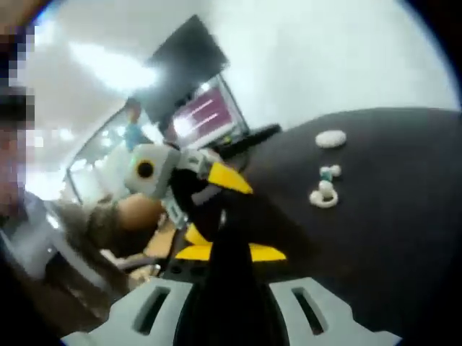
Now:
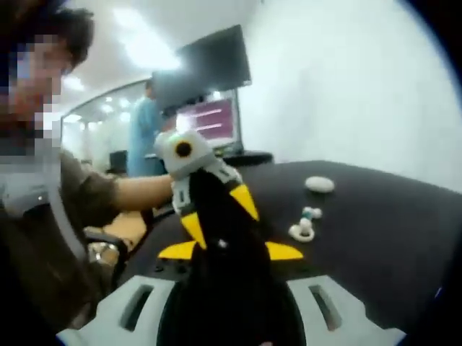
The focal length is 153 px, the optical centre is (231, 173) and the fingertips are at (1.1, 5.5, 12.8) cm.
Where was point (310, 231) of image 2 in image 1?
[332, 194]
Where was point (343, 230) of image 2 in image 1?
[368, 182]
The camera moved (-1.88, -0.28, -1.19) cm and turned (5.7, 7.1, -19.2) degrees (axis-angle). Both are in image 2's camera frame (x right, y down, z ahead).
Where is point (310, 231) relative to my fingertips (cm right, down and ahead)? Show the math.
Match in image 1: (332, 194)
Lens distortion: large, but it mostly cancels out here
Without the rotation = (332, 194) rotated by (-5.7, -7.1, 19.2) degrees = (295, 236)
Parallax in x = 295 - 310 = -15 px
Pixels from centre = 295 - 231 = 64 px
Depth = (focal length * move right - pixels from centre * move ahead) / parallax = (153 * (-1.88) - 64 * (-1.19)) / (-15) = (-287.64 - (-76.16)) / (-15) = -211.48 / (-15) = 14.1 cm
Right of the camera: about 8.5 cm
Down from the camera: about 6.3 cm
From the fingertips = (right, down, depth) - fingertips = (8.5, 6.3, 14.1) - (1.1, 5.5, 12.8) = (7.4, 0.8, 1.3) cm
Between the fingers? no
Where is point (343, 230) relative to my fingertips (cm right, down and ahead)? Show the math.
Match in image 1: (368, 182)
Lens distortion: too large to triangulate
Depth by eye: about 13.5 cm
Right of the camera: about 13.3 cm
Down from the camera: about 6.7 cm
From the fingertips = (right, down, depth) - fingertips = (13.3, 6.7, 13.5) - (1.1, 5.5, 12.8) = (12.2, 1.2, 0.7) cm
Between the fingers? no
